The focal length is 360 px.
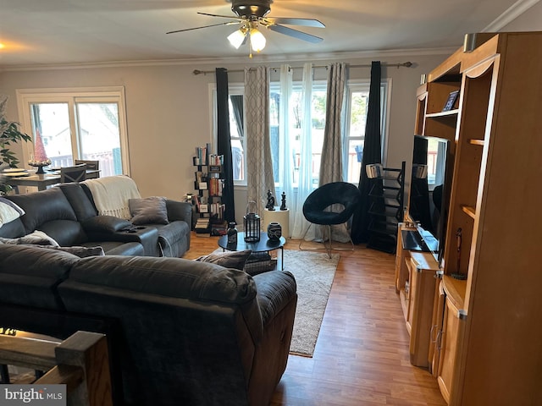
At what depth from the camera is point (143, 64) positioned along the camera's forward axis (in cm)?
559

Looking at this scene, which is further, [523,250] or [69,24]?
[69,24]

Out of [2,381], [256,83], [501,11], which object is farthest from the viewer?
[256,83]

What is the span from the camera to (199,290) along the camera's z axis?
1.42 meters

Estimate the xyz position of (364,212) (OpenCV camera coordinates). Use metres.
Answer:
(1.29, 0.13, 5.01)

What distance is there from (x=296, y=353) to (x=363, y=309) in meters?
0.90

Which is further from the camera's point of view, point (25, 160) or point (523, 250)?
point (25, 160)

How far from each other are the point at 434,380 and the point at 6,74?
757cm

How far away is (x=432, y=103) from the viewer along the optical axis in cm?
326

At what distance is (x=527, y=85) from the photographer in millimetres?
1565

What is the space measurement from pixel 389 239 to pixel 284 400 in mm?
3063

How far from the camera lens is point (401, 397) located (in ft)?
7.06

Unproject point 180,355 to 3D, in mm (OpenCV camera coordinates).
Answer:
(-369, 626, 1490)

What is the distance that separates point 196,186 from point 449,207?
391 centimetres

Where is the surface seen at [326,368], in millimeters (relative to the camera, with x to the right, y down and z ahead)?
(367, 1095, 2406)

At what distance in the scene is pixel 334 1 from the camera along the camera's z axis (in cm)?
288

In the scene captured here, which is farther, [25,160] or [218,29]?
[25,160]

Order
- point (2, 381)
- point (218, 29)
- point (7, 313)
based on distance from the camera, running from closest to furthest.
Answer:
1. point (2, 381)
2. point (7, 313)
3. point (218, 29)

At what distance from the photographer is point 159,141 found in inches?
228

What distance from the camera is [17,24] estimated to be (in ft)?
11.8

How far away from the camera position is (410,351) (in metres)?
2.46

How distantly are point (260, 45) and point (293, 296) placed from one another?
6.80ft

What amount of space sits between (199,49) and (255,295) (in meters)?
4.09
